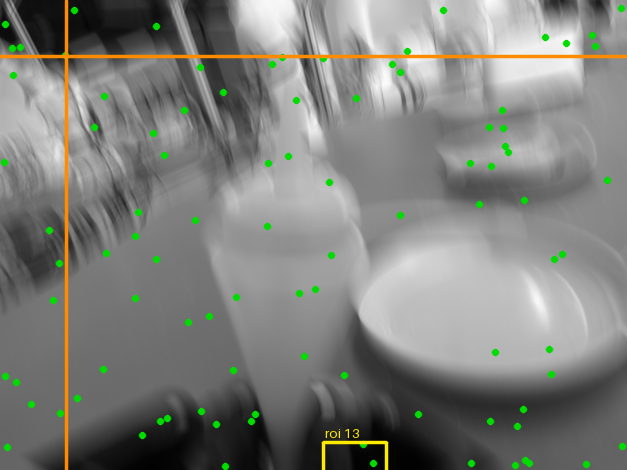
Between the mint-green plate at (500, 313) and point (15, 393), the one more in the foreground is the mint-green plate at (500, 313).
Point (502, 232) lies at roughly 33.3 centimeters from the camera.
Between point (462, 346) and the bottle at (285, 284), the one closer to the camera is the bottle at (285, 284).
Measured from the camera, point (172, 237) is 67.0 centimeters away.
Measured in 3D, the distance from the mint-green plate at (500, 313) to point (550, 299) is 4.1 centimeters.
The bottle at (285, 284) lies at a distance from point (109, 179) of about 171.9 centimeters.
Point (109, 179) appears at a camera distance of 156.1 centimeters.
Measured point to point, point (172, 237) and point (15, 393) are 34.2 centimeters apart.
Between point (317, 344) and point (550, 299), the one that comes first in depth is point (317, 344).
